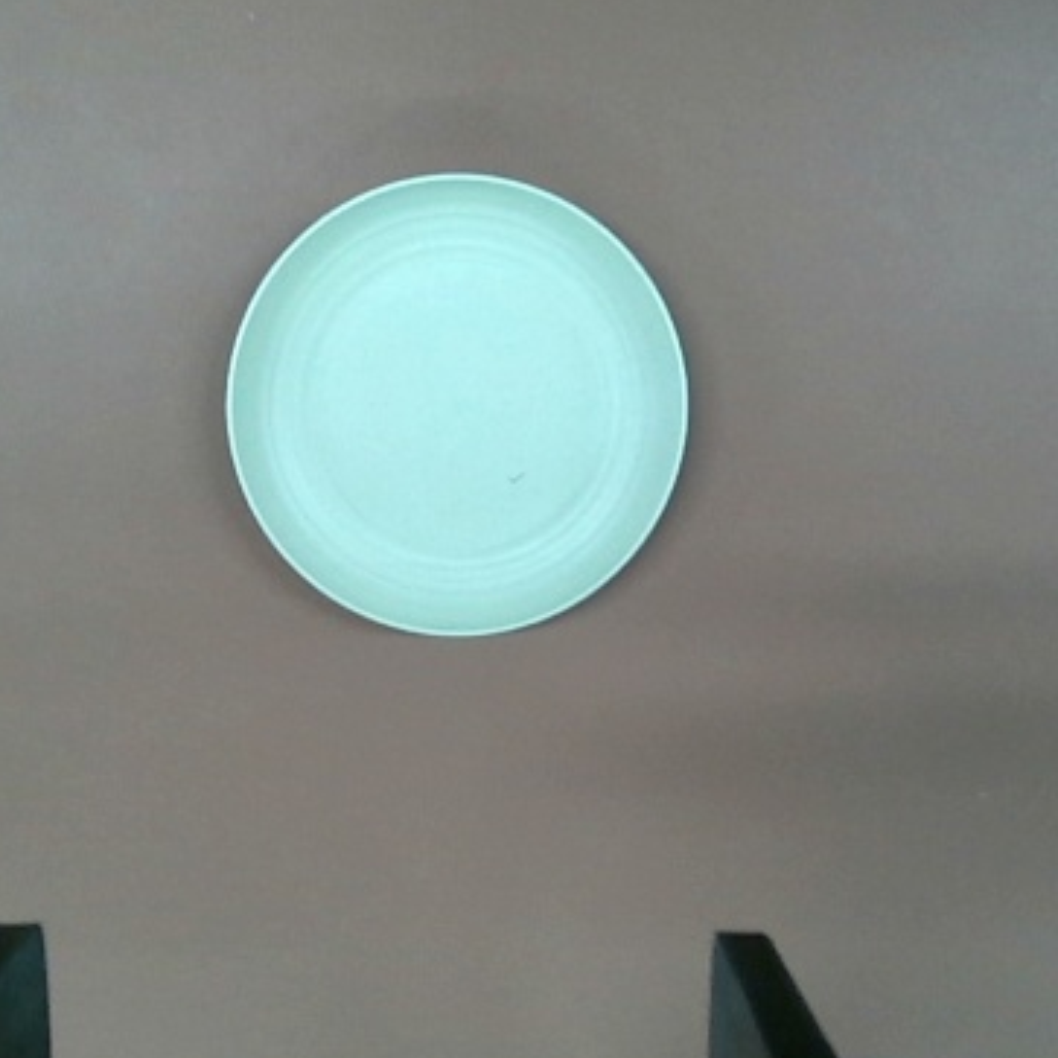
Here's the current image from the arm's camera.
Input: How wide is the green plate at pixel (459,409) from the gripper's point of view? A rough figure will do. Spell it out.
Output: nine inches
